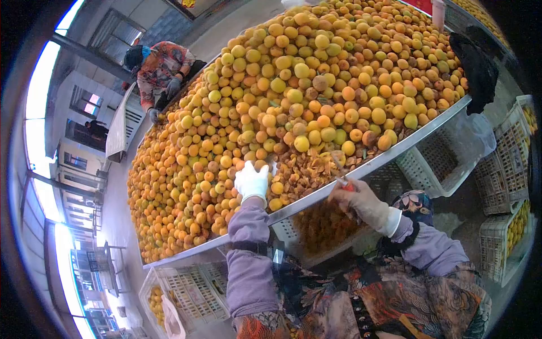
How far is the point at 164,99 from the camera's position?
40.70 inches

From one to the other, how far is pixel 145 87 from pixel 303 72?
1.229 m

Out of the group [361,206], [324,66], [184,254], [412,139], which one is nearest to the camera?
[361,206]

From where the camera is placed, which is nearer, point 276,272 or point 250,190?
point 276,272

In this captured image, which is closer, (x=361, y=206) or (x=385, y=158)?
(x=361, y=206)

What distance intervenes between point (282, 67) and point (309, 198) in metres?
0.381

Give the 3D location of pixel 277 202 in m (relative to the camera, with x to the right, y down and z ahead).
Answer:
(-0.002, 0.080, 0.474)

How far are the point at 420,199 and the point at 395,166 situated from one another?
513 millimetres

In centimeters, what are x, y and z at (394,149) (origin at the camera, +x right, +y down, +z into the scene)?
(28.6, -5.9, 35.7)

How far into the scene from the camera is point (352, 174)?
38.6cm

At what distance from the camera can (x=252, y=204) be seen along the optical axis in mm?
381

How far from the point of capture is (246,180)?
1.469ft

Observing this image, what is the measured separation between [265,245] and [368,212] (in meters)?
0.219

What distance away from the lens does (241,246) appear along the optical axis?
1.118 feet

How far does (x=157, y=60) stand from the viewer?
32.68 inches

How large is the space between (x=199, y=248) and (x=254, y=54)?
2.232 feet

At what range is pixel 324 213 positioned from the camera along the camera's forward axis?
67.3 centimetres

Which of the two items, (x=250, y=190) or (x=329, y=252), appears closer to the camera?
(x=250, y=190)

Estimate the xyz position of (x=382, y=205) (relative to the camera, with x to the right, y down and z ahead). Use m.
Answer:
(0.200, 0.061, 0.284)

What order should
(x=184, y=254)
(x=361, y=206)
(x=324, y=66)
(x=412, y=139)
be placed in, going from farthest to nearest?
(x=184, y=254), (x=324, y=66), (x=412, y=139), (x=361, y=206)

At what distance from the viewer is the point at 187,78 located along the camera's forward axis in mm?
957

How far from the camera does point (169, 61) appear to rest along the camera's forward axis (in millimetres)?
884

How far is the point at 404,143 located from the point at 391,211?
7.51 inches
